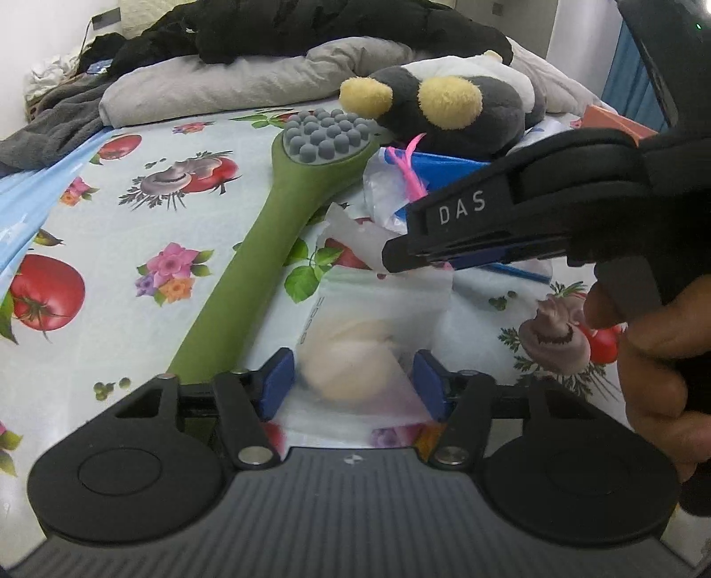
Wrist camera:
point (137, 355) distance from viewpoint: 16.0 centimeters
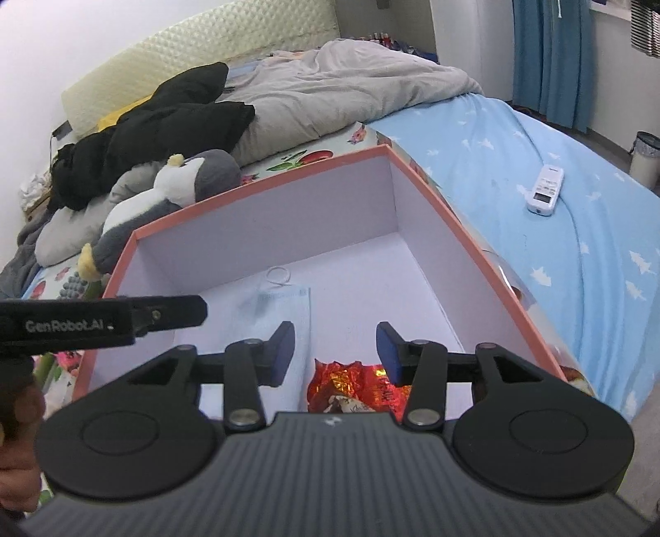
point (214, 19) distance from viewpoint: 128.4 centimeters
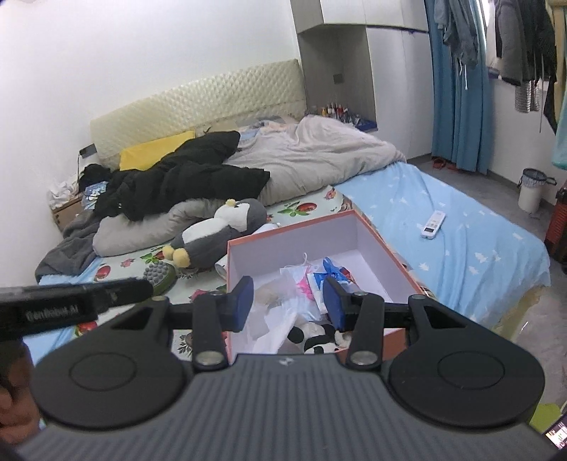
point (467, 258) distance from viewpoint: 52.6 centimeters
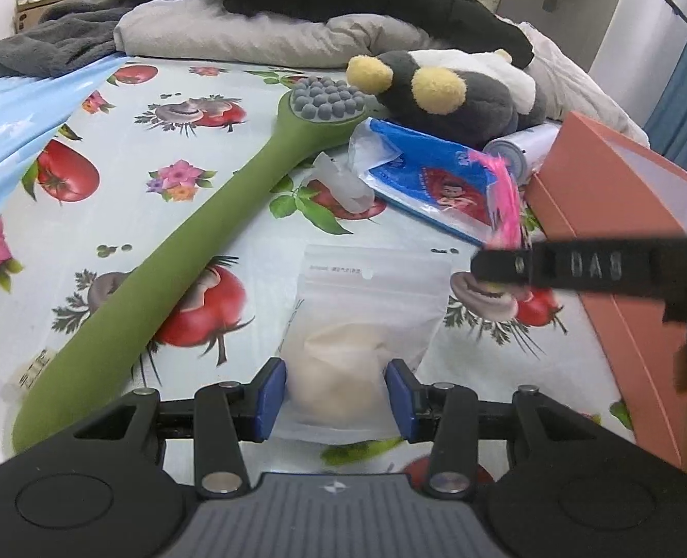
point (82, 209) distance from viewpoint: 24.4 centimeters
